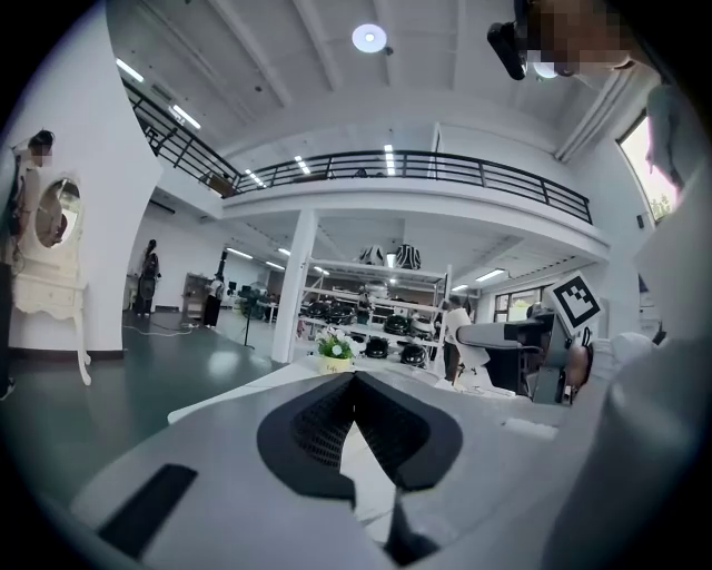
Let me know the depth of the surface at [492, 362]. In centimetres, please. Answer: 18.0
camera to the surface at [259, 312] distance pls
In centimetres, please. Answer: 612.3
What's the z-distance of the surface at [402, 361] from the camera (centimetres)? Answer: 206.2
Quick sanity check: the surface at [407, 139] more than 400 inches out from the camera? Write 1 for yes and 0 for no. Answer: 0
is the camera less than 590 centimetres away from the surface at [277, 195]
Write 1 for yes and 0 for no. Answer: 1
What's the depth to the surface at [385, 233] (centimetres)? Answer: 344.3
